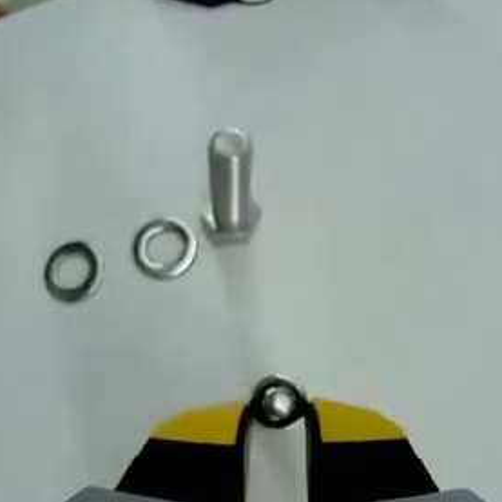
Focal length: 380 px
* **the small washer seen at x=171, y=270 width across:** 3.5 cm
